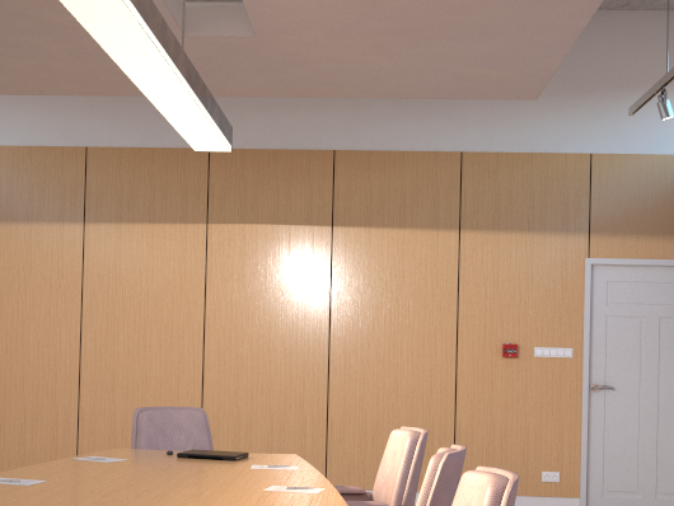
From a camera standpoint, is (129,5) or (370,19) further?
(370,19)

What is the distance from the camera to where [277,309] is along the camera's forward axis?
9693 millimetres

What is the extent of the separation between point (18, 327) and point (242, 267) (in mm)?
2039

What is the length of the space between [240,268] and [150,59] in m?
5.60

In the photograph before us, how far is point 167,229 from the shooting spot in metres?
9.78

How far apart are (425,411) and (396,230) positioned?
1561 mm

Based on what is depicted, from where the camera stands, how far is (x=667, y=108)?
7.77 meters

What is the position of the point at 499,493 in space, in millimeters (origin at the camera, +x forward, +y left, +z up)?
(3532, -509, -758)

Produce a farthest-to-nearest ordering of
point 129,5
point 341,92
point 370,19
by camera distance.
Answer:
point 341,92 → point 370,19 → point 129,5

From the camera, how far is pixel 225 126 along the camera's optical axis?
233 inches

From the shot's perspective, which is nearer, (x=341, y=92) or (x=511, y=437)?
(x=341, y=92)

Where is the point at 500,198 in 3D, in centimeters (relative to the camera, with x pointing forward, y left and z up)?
(971, -138, 45)

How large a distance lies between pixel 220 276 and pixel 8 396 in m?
2.14

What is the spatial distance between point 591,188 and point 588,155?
28 centimetres

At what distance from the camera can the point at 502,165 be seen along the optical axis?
32.0 feet

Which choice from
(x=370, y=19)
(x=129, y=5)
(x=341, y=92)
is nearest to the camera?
(x=129, y=5)

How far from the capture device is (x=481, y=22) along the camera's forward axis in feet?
20.1

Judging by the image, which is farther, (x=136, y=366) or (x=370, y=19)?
(x=136, y=366)

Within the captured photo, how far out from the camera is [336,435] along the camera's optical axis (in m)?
9.58

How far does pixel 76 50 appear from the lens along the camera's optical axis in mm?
6818

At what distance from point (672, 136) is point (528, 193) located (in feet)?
4.21

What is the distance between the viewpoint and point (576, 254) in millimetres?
9658

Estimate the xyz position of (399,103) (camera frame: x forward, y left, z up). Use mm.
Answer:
(9817, -535, 1277)
